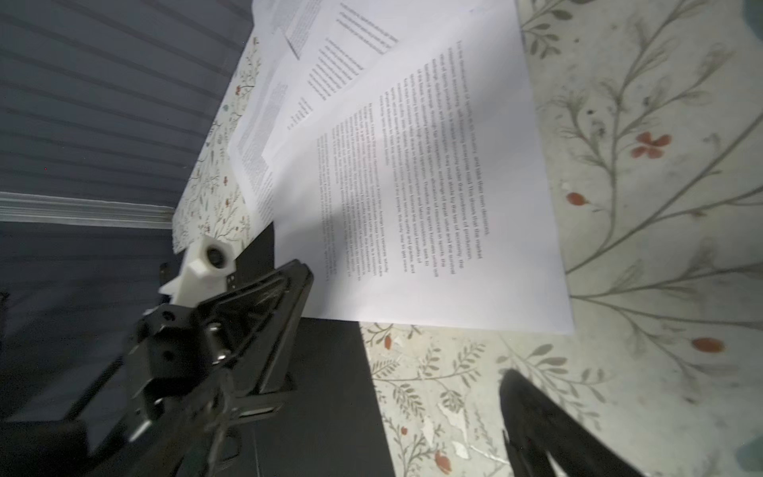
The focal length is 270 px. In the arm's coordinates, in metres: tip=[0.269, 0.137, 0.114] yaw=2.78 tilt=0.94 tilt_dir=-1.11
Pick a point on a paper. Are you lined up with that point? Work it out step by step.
Paper: pixel (414, 214)
Where the gripper would land if lowered straight down: (480, 332)
Error right in the picture ≈ -0.044 m
Error up in the picture ≈ 0.076 m
Picture right, in the arm's axes = (cos(yaw), sin(yaw)) = (cos(2.78), sin(2.78)) = (-0.935, 0.354)
Picture up, in the arm's axes = (-sin(yaw), cos(yaw)) = (-0.354, -0.935)
Move = error right × picture right + error up × picture up = -0.044 × (-0.935, 0.354) + 0.076 × (-0.354, -0.935) = (0.014, -0.087) m
New position = tip + move = (0.269, 0.137) + (0.014, -0.087) = (0.283, 0.050) m
Distance to move = √(0.014² + (-0.087)²) = 0.088 m
Lined up (within 0.02 m)? 0.088 ≥ 0.02, so no
